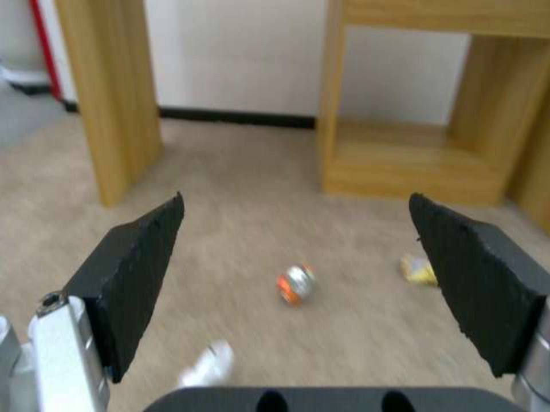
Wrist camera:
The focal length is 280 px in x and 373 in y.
Pixel <245, 96> is how far from pixel <227, 78>? [metres] Digits only.
0.104

How far away from the viewer does pixel <333, 126> sit? [metres] Digits only.
0.847

When you look at this picture and think about how far things are from the camera, which would you say is nearer, pixel <366, 197> or pixel <245, 96>?
pixel <366, 197>

Which is closer: pixel <227, 78>, pixel <207, 260>?
pixel <207, 260>

So how far is pixel <146, 161> from pixel <366, 197>? [metres] Digits only.
0.801

Report the point-to-point distance between pixel <207, 260> and pixel <23, 191>. [metres] Digits only.
0.666

Under 3 m from the camera, pixel <146, 161>? True or false?
true

